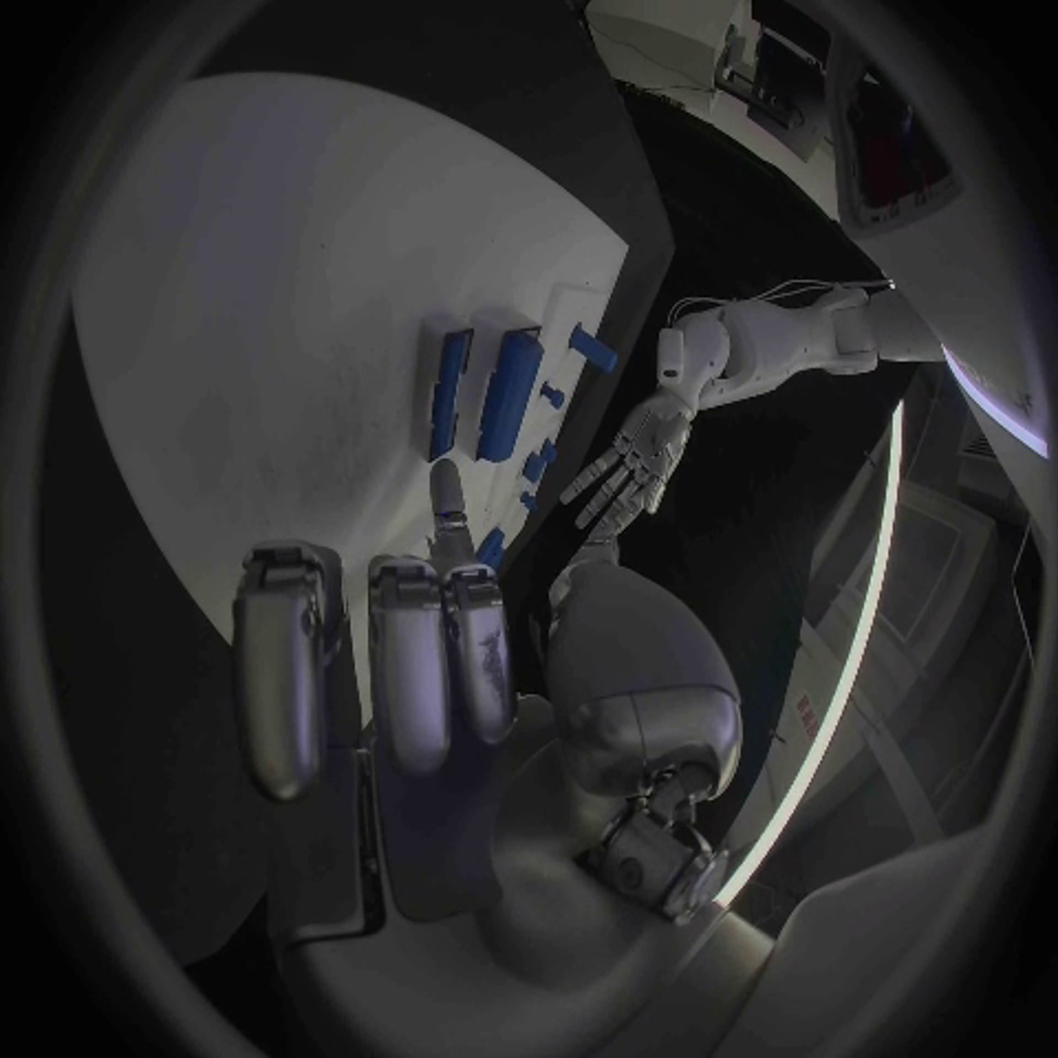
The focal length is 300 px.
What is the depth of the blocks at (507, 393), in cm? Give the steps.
True size: about 2.4 cm
Edge pixels: (487, 388), (528, 399)
Size in the image = sqrt((528 - 487)^2 + (399 - 388)^2) = 42 px
Distance from the camera = focal length * true size / size in the image = 300 * 2.4 / 42 = 17.1 cm
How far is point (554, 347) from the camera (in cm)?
25.8
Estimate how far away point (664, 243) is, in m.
0.403
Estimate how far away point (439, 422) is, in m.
0.153
